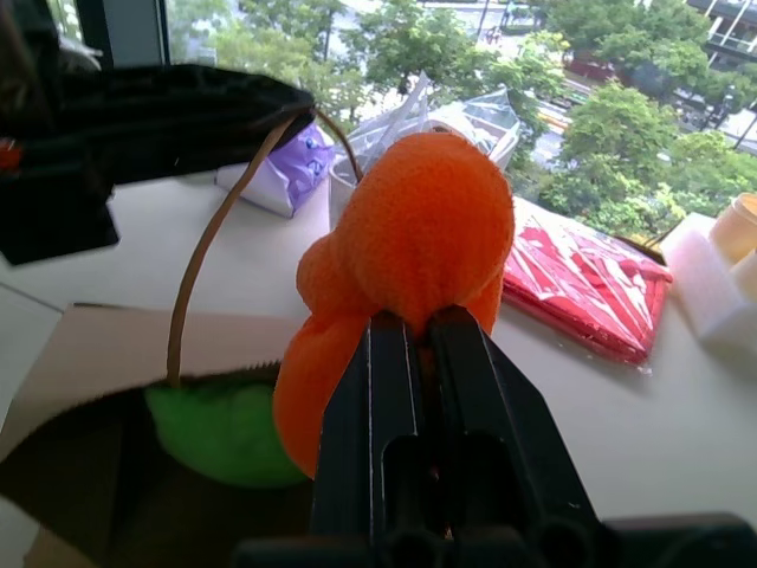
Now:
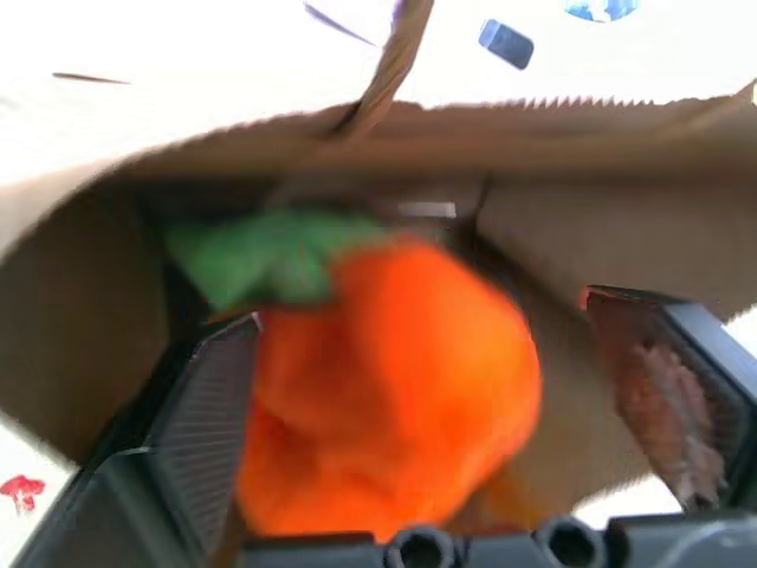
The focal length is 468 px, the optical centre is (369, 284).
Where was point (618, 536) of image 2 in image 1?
on the gripper
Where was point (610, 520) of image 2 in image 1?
on the gripper
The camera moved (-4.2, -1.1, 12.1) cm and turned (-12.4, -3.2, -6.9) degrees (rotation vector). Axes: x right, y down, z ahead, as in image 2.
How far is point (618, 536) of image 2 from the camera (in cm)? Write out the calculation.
Same point in image 1: it moves with the camera, so can't triangulate
Depth by eye ≈ 5.7 cm
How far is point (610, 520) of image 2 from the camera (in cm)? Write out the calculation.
Same point in image 1: it moves with the camera, so can't triangulate
Depth by eye ≈ 5.8 cm
